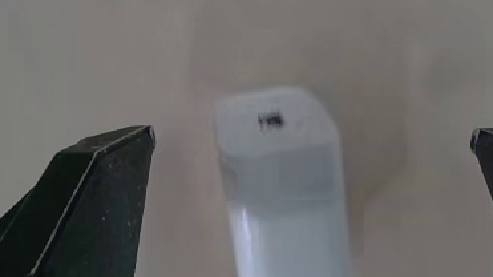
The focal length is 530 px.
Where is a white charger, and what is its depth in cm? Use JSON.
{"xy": [283, 220], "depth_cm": 10.8}
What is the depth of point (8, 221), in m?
0.07
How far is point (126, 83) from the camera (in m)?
0.12
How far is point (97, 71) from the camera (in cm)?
12.0
